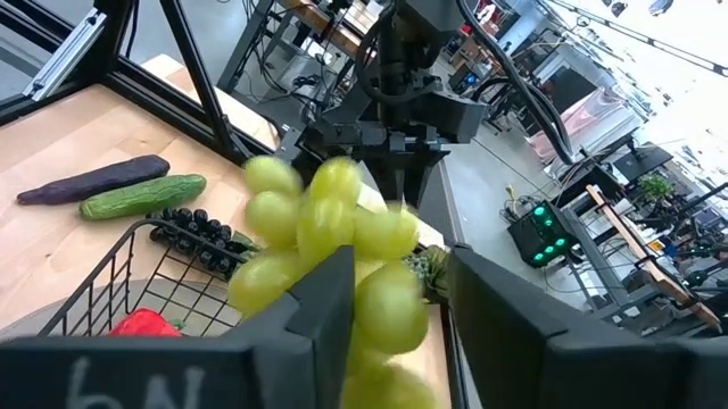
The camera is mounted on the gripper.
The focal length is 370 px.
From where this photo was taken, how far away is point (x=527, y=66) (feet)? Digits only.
19
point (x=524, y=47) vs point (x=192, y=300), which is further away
point (x=524, y=47)
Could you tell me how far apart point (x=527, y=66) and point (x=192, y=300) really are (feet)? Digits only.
21
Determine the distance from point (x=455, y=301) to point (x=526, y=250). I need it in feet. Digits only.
13
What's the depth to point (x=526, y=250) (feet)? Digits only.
12
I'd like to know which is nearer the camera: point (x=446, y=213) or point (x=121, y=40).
point (x=121, y=40)
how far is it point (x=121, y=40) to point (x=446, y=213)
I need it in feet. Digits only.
10
